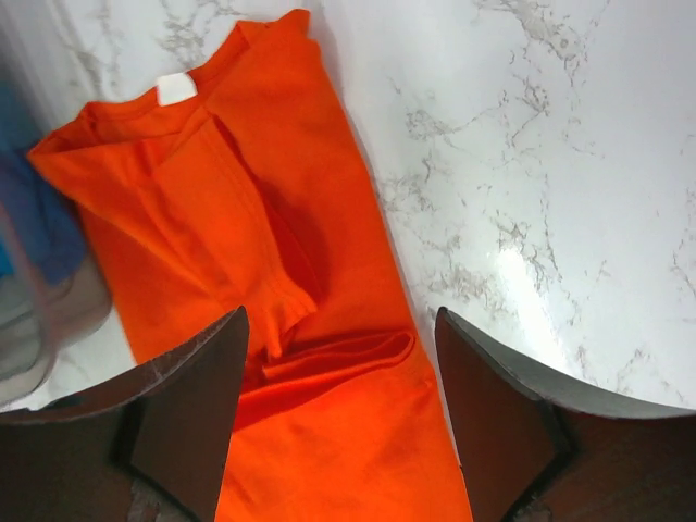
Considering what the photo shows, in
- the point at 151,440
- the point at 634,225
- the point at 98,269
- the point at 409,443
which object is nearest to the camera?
the point at 151,440

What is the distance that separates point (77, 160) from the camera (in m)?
0.29

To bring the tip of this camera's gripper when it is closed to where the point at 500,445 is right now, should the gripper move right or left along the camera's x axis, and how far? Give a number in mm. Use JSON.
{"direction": "right", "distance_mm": 34}

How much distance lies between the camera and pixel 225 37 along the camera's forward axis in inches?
11.23

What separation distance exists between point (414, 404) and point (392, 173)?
15.2cm

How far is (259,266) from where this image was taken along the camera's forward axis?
0.904 ft

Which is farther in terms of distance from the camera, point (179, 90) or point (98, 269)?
point (98, 269)

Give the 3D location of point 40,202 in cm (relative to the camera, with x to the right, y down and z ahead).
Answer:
(-21.7, -4.2, 29.9)

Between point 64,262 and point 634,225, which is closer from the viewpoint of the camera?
point 634,225

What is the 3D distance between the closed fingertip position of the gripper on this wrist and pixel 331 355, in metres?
0.13

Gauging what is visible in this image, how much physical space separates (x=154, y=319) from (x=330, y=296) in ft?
0.47

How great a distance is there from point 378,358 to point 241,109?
0.590 feet

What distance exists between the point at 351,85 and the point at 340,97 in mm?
10

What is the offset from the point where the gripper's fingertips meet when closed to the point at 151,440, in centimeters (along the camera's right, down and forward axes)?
(-3.3, 1.1, -7.3)

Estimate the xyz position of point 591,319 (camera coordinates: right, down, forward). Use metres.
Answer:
(0.150, 0.035, 0.257)

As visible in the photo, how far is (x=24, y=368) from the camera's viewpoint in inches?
10.70

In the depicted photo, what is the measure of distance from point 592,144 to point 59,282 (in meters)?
0.36

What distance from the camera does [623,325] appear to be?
253 millimetres

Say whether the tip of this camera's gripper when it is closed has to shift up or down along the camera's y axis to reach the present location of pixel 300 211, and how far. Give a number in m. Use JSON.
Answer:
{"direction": "up", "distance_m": 0.053}

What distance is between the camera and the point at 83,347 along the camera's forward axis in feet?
1.16

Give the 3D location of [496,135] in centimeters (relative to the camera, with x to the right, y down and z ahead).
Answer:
(9.1, -7.6, 25.5)

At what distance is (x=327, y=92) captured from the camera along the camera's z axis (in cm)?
26.2

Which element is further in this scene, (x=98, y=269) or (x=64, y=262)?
(x=98, y=269)

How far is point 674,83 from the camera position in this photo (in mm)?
229

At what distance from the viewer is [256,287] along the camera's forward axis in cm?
27.6

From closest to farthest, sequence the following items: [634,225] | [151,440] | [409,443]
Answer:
1. [151,440]
2. [634,225]
3. [409,443]

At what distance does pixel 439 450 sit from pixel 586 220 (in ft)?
0.57
